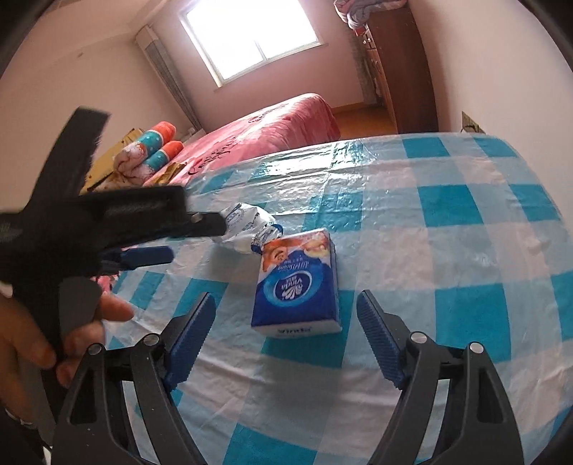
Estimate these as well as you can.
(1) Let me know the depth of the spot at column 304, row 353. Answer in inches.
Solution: roughly 5.1 inches
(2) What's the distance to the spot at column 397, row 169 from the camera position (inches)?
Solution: roughly 8.6 inches
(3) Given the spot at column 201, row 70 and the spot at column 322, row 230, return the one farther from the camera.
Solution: the spot at column 201, row 70
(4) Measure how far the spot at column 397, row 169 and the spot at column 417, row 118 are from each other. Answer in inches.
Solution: roughly 53.0 inches
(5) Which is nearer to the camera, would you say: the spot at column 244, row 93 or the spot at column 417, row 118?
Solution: the spot at column 417, row 118
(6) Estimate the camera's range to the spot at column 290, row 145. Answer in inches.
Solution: roughly 35.2 inches
